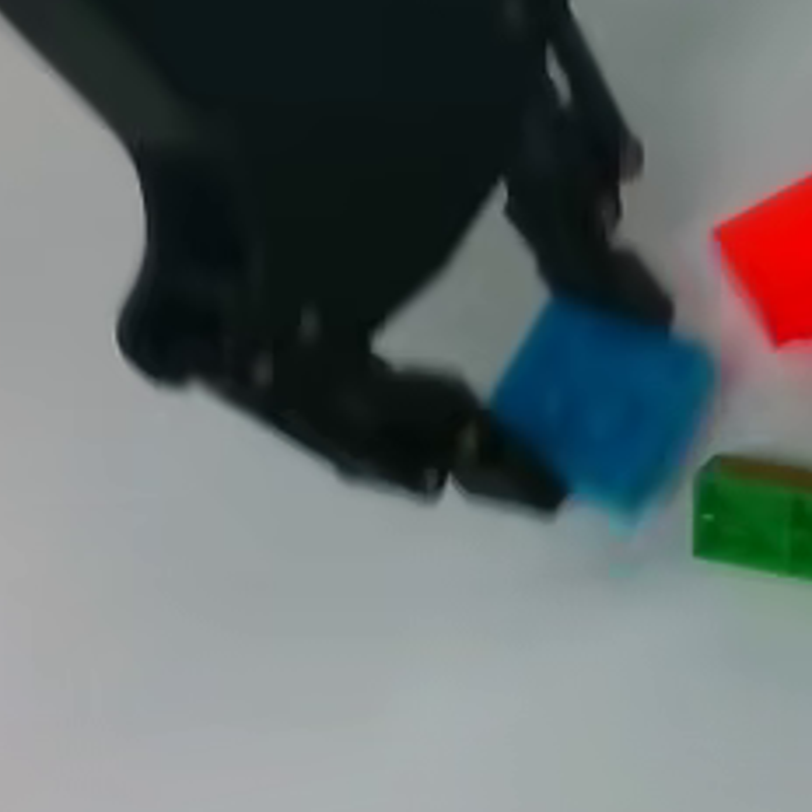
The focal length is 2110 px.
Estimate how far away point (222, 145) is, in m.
0.256
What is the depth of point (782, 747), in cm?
33.3
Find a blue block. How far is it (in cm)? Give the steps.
Position in the image: (610, 407)
Endpoints: (517, 353), (692, 449)
Apparent span = √((692 − 517)² + (449 − 353)²) = 200 px
Physical span ≈ 3.3 cm
Distance from the camera = focal length × physical span ÷ apparent span = 2110 × 3.3 ÷ 200 = 34.8 cm
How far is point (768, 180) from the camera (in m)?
0.392
